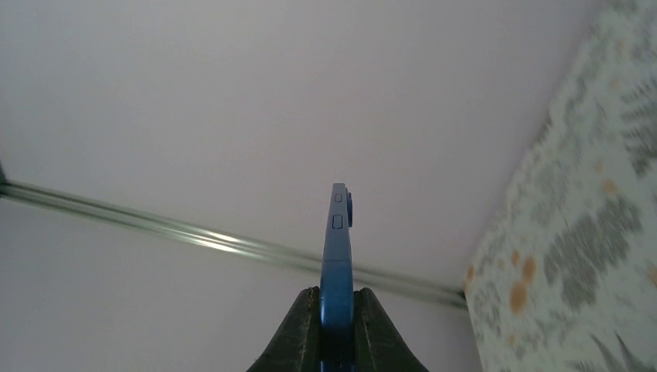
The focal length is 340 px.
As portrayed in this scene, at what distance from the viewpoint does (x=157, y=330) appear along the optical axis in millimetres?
493

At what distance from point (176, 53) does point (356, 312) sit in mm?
543

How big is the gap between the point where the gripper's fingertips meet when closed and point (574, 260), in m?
0.346

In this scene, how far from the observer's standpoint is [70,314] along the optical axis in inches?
19.52

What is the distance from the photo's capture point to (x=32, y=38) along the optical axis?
535mm

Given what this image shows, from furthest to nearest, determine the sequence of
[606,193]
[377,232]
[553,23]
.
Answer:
1. [377,232]
2. [553,23]
3. [606,193]

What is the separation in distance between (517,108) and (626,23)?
0.143 m

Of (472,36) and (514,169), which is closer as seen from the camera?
(472,36)

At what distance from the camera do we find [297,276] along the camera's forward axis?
626 millimetres

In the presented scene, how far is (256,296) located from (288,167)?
0.750ft

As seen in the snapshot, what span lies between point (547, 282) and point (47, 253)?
76.6 cm

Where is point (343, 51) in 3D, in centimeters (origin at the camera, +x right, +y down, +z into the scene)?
(1.9, -18.5, 46.5)

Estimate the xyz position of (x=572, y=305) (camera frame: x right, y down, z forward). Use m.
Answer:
(0.238, 0.118, 0.324)

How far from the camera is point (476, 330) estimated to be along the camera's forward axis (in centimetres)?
50.8

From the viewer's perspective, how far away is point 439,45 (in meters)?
0.441

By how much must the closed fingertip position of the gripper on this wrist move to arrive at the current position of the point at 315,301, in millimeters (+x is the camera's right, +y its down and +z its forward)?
(-5, -6, -14)

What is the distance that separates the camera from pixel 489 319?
477 millimetres

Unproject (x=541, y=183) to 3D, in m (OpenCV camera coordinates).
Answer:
(0.272, -0.002, 0.427)

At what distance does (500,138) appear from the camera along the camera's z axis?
1.600 feet

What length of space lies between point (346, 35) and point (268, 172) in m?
0.257

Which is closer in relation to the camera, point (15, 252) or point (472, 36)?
point (472, 36)

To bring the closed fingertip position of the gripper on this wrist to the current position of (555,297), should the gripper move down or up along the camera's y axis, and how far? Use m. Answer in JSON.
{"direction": "down", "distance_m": 0.085}

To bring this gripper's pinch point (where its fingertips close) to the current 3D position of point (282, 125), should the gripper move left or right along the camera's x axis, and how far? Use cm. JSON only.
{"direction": "left", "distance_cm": 7.7}

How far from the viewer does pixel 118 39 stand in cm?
51.1

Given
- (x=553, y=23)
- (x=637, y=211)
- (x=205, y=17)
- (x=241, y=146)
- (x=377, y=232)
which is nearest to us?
(x=637, y=211)

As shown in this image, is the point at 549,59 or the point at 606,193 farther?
the point at 549,59

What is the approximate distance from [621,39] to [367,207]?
0.386 metres
